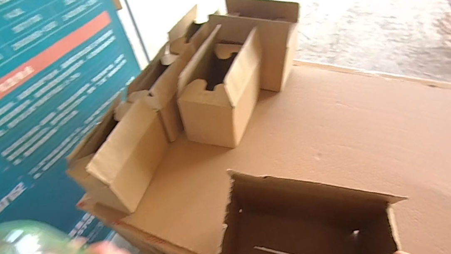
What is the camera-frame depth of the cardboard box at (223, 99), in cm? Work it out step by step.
Edge pixels: (219, 24), (219, 146)
Actual span across the line of sight ≈ 31.5 cm
Span in the image = 146 - 24 = 122 px
Focal length ≈ 250 px
Distance from the camera = focal length * actual span / span in the image = 250 * 31.5 / 122 = 64.5 cm
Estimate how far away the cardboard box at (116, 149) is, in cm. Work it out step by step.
Edge pixels: (158, 112), (86, 192)
Actual span across the line of sight ≈ 24.2 cm
Span in the image = sqrt((158 - 86)^2 + (192 - 112)^2) = 108 px
Distance from the camera = focal length * actual span / span in the image = 250 * 24.2 / 108 = 56.0 cm
